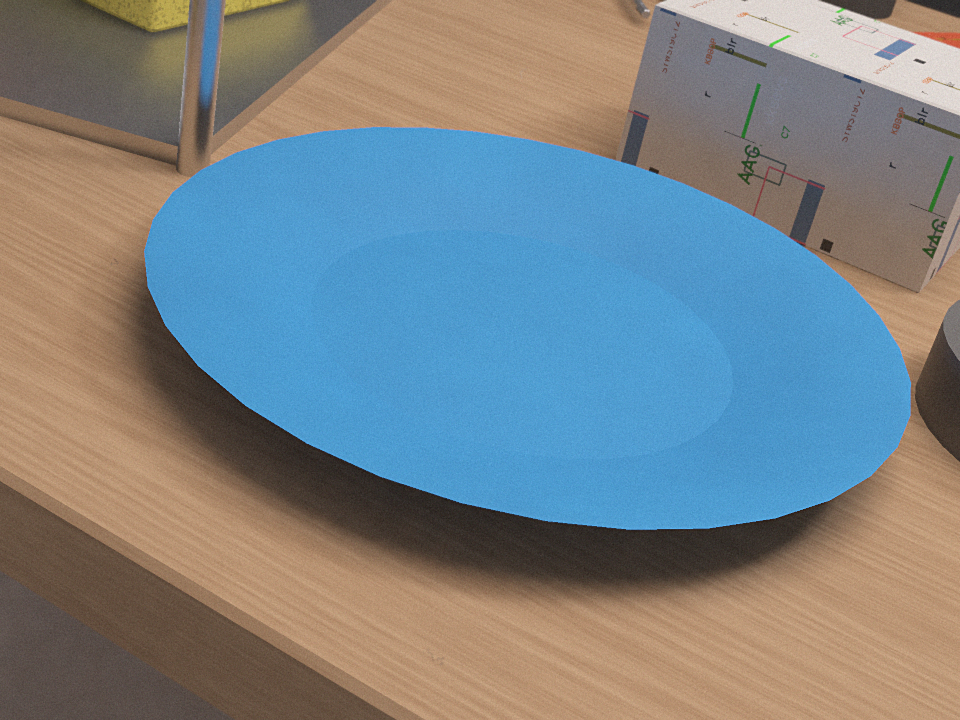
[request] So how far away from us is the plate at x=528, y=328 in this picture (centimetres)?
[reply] ~40.2 centimeters
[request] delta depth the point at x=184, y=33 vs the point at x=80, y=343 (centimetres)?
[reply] ~18.4 centimeters
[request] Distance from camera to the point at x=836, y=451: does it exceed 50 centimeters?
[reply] no
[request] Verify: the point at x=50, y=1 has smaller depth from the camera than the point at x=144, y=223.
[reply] no
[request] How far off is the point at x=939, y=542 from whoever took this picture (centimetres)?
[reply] ~35.6 centimeters
